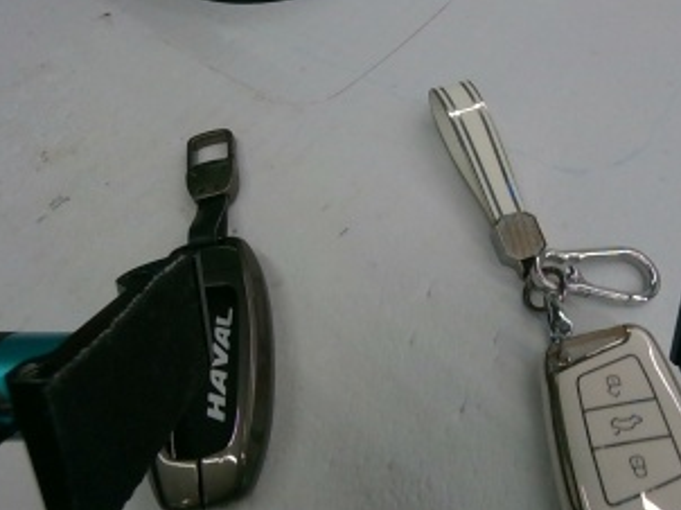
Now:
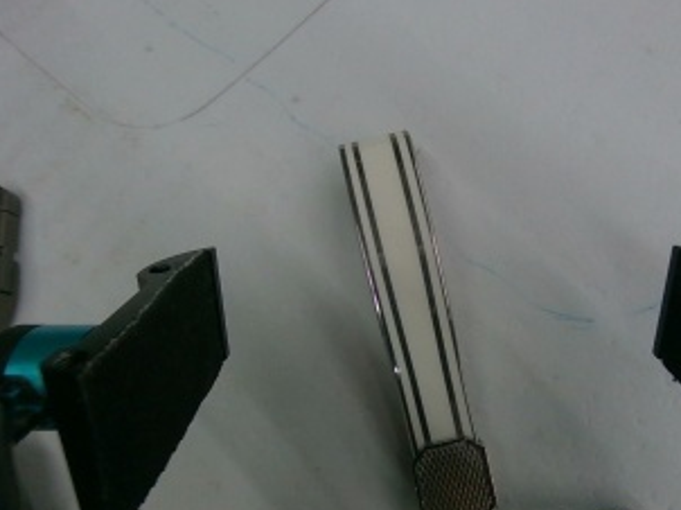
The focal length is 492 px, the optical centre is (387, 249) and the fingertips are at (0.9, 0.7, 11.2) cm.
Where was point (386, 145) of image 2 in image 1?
[459, 86]
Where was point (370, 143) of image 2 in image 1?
[450, 86]
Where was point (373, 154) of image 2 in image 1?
[452, 90]
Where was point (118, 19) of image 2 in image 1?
[282, 57]
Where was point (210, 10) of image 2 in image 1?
[337, 50]
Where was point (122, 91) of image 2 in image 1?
[289, 89]
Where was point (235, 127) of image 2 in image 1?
[360, 100]
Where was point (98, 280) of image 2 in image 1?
[287, 175]
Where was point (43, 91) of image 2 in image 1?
[242, 92]
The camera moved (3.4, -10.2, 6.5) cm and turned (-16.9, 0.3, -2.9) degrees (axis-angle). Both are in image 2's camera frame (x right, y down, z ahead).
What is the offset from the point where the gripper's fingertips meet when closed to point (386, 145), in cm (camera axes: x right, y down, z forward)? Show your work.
In image 1: (459, 86)
Lens distortion: small
With the camera's turn undone = (459, 86) rotated by (16.9, -0.3, 2.9) degrees = (481, -93)
Shift in y = -93 − 145 = -238 px
Pixels from centre = -93 − 249 = -342 px
Depth = (focal length × move down − pixels from centre × move ahead) / shift = (492 × (-10.2) − (-342) × 6.5) / (-238) = (-5018.4 − (-2223)) / (-238) = -2795.4 / (-238) = 11.7 cm
Right of the camera = (x − centre x) × depth / focal length = (386 − 387) × 11.7 / 492 = 0.0 cm
Down from the camera = (y − centre y) × depth / focal length = (145 − 249) × 11.7 / 492 = -2.5 cm
From the fingertips = (right, down, depth) − fingertips = (0.0, -2.5, 11.7) − (0.9, 0.7, 11.2) = (-0.9, -3.2, 0.5) cm
If I closed now, would that point be between the fingertips? no
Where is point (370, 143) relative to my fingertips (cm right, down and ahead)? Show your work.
In image 1: (450, 86)
Lens distortion: small
With the camera's turn undone = (450, 86) rotated by (16.9, -0.3, 2.9) degrees = (471, -94)
Shift in y = -94 − 143 = -237 px
Pixels from centre = -94 − 249 = -343 px
Depth = (focal length × move down − pixels from centre × move ahead) / shift = (492 × (-10.2) − (-343) × 6.5) / (-237) = (-5018.4 − (-2229.5)) / (-237) = -2788.9 / (-237) = 11.8 cm
Right of the camera = (x − centre x) × depth / focal length = (370 − 387) × 11.8 / 492 = -0.4 cm
Down from the camera = (y − centre y) × depth / focal length = (143 − 249) × 11.8 / 492 = -2.5 cm
From the fingertips = (right, down, depth) − fingertips = (-0.4, -2.5, 11.8) − (0.9, 0.7, 11.2) = (-1.3, -3.2, 0.6) cm
If I closed now, would that point be between the fingertips? no
